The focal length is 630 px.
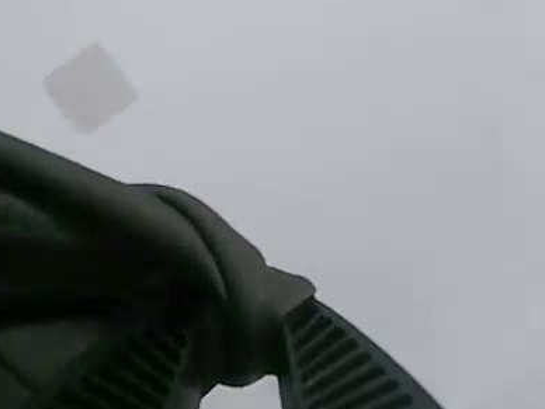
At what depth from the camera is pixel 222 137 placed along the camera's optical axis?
401mm

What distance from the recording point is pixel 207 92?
0.395 metres

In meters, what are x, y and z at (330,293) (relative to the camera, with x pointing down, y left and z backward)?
(0.060, -0.039, -0.430)

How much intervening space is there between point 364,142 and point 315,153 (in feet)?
0.109

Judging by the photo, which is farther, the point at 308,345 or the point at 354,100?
the point at 354,100

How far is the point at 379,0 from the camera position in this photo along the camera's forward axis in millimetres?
393

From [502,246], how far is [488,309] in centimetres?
4.6

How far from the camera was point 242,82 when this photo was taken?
39.5 centimetres

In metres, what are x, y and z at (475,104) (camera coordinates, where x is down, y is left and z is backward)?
(-0.066, -0.134, -0.413)

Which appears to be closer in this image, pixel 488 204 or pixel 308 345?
pixel 308 345

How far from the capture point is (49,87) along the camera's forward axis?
0.387m

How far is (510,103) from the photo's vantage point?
1.362 ft

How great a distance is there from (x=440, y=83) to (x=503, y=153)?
0.216ft

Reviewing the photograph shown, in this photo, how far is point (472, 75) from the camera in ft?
1.341

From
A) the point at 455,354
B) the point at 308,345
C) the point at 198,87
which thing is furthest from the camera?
the point at 455,354

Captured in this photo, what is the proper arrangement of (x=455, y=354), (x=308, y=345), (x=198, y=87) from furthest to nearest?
(x=455, y=354) → (x=198, y=87) → (x=308, y=345)

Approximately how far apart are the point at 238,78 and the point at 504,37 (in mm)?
176

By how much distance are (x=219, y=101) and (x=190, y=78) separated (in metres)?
0.023

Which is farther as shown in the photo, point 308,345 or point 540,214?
point 540,214

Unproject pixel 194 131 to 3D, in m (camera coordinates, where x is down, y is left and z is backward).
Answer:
(-0.046, 0.049, -0.399)

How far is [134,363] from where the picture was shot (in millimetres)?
101

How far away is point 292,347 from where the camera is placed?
0.110 m
